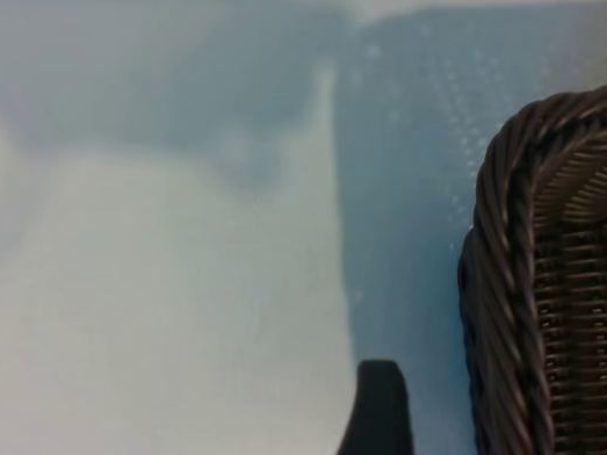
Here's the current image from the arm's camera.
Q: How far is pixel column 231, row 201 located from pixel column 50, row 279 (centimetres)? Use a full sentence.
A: The direct distance between pixel column 231, row 201 and pixel column 50, row 279 works out to 11 cm.
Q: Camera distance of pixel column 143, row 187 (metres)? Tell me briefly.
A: The depth of pixel column 143, row 187 is 0.34 m.
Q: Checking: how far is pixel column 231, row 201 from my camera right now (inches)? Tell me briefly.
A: Pixel column 231, row 201 sits 13 in from the camera.
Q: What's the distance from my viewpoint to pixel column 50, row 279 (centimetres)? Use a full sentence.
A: The camera is separated from pixel column 50, row 279 by 33 cm.
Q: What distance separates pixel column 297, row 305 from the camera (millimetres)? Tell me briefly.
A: Pixel column 297, row 305 is at a depth of 334 mm.
